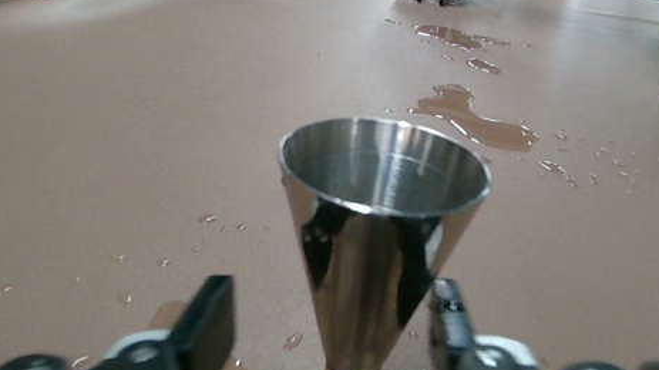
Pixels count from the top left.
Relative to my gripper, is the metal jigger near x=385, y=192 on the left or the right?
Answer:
right
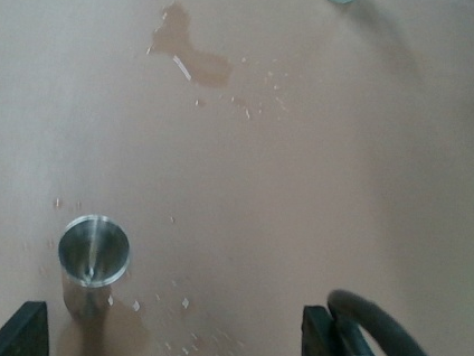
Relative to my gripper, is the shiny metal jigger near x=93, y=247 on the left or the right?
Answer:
left
